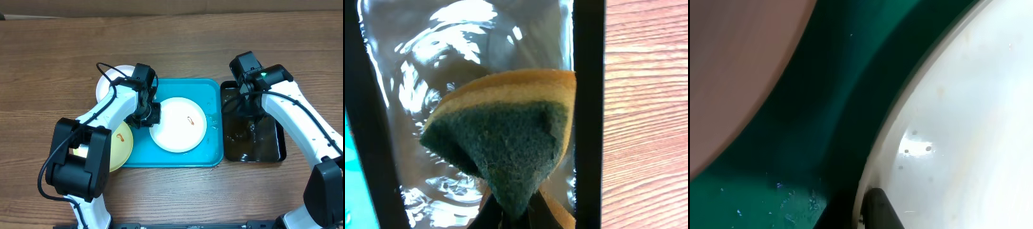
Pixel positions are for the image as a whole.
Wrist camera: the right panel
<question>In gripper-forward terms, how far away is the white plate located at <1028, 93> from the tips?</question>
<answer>1.4 cm.</answer>
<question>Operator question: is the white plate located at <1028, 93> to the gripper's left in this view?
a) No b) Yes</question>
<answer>a</answer>
